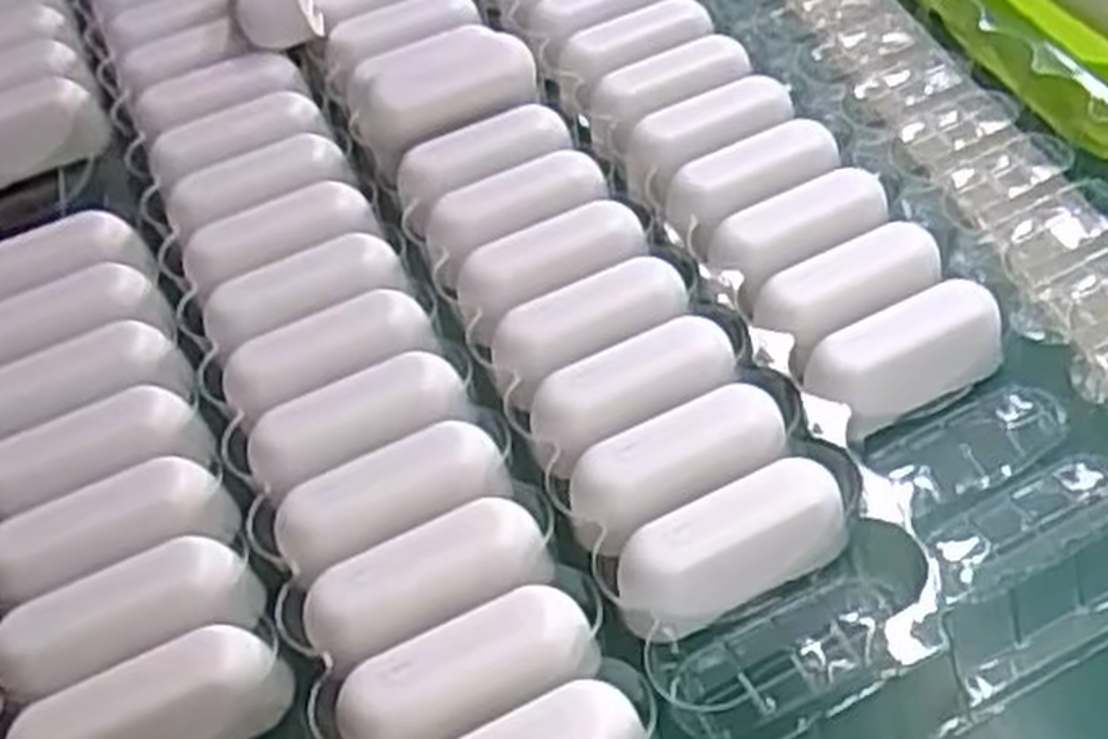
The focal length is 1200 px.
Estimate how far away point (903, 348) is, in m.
0.341
